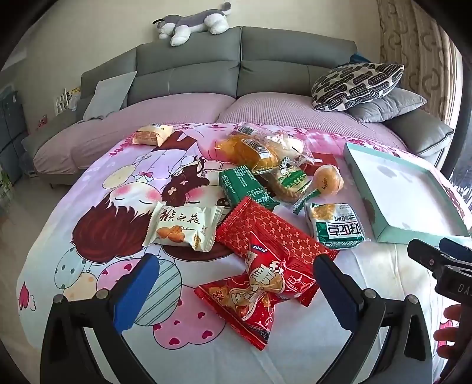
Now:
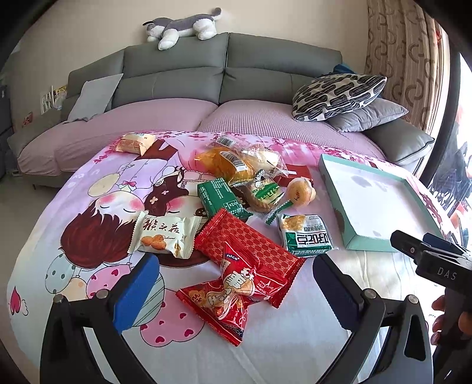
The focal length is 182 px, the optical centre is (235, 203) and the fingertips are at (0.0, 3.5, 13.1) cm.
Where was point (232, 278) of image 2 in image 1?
[260, 273]
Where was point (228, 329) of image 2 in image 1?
[253, 331]
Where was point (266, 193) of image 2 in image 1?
[293, 181]
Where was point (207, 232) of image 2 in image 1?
[230, 222]
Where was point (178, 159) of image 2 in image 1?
[198, 149]
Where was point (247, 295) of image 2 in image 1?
[276, 293]
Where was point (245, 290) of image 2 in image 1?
[274, 286]
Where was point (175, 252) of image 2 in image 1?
[194, 245]
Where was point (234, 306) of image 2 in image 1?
[261, 305]
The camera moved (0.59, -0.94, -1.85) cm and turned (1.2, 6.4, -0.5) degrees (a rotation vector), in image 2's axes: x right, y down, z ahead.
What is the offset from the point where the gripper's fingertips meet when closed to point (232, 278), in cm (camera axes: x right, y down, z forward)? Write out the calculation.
Match in image 1: (260, 273)
Lens distortion: small
Without the rotation = (260, 273) rotated by (-1.2, -6.4, 0.5) degrees = (239, 277)
Disparity in x = 239 - 232 = 7 px, too small to triangulate
Estimated depth: about 13.7 cm
Right of the camera: about -0.2 cm
Down from the camera: about 6.0 cm
Offset = (right, down, depth) - fingertips = (-0.2, 6.0, 13.7) - (0.0, 3.5, 13.1) = (-0.2, 2.5, 0.6) cm
Between the fingers? no
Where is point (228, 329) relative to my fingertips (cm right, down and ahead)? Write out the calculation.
Match in image 1: (253, 331)
Lens distortion: too large to triangulate
Estimated depth: about 13.2 cm
Right of the camera: about -0.6 cm
Down from the camera: about 11.0 cm
Offset = (right, down, depth) - fingertips = (-0.6, 11.0, 13.2) - (0.0, 3.5, 13.1) = (-0.6, 7.5, 0.1) cm
Between the fingers? no
